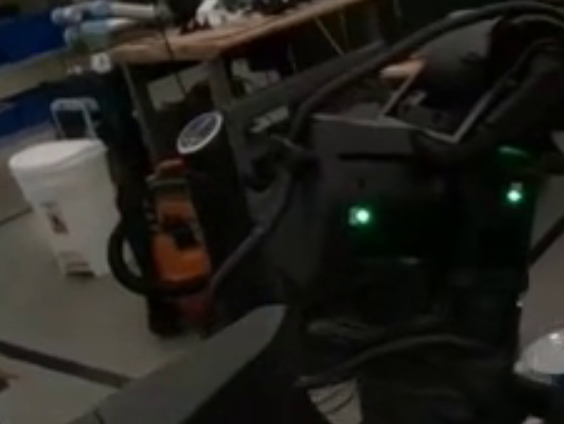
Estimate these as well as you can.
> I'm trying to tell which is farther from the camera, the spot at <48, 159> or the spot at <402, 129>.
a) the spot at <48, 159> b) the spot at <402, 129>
a) the spot at <48, 159>
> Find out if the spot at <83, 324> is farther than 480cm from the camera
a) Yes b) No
b) No
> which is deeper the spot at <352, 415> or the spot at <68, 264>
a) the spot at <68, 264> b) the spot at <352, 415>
a) the spot at <68, 264>
